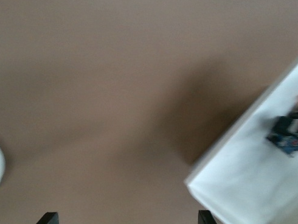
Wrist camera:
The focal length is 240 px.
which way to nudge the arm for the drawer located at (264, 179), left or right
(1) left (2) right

(2)

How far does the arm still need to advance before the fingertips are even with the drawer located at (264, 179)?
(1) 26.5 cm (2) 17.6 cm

(1)

